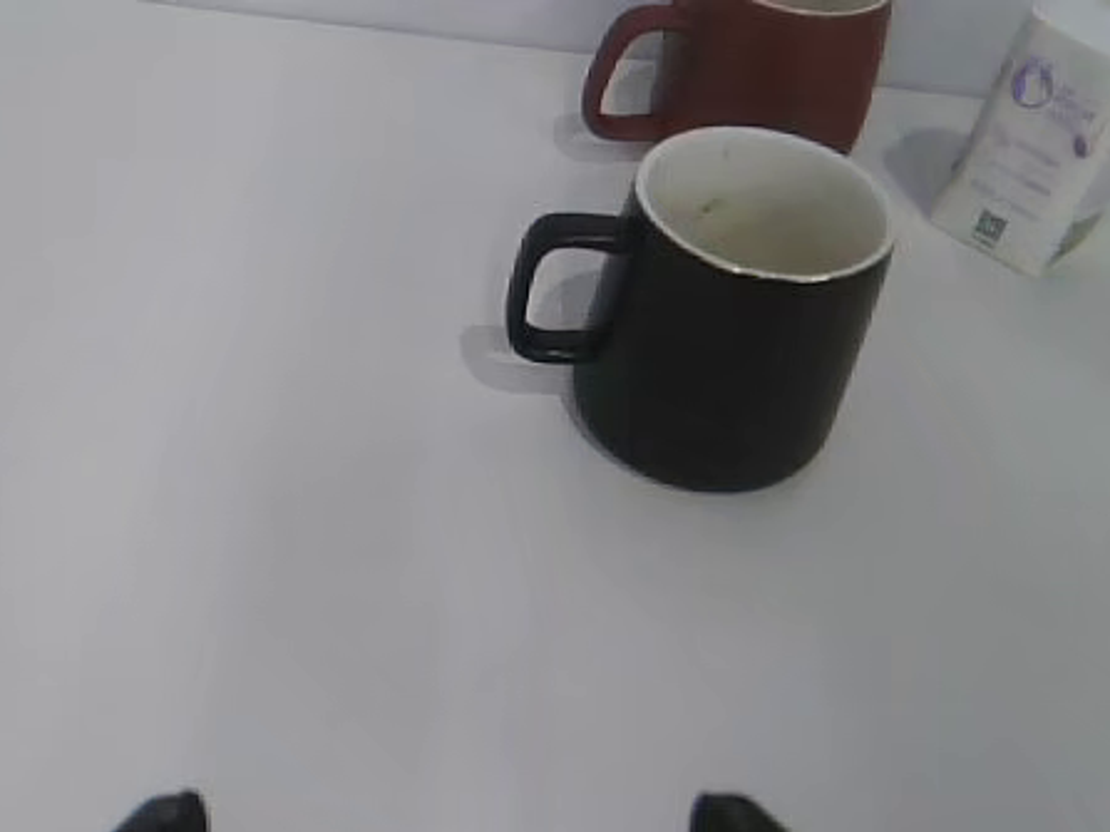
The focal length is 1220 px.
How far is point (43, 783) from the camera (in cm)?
31.8
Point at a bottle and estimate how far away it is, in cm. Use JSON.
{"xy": [1091, 80], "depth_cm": 45.7}
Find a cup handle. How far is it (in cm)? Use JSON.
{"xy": [599, 234], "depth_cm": 38.2}
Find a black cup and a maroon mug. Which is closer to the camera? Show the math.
Black cup: pixel (726, 383), depth: about 37.5 cm
Maroon mug: pixel (771, 63), depth: about 48.2 cm
Depths: 37.5 < 48.2
Closer to the camera: black cup
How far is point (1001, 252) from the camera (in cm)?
51.1
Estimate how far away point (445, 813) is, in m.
0.32
